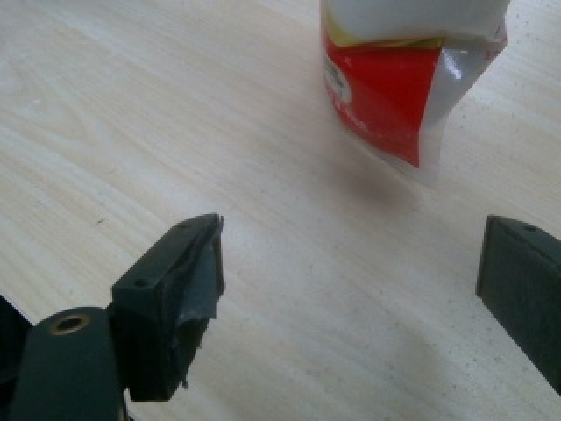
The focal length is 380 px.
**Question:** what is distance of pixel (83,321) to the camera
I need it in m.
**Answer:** 0.066 m

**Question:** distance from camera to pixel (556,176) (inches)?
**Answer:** 6.3 in

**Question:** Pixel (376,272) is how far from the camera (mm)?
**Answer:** 140 mm

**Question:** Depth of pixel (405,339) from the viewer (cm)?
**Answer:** 12.7 cm

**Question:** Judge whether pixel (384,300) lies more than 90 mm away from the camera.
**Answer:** yes

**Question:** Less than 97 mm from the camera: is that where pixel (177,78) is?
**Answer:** no

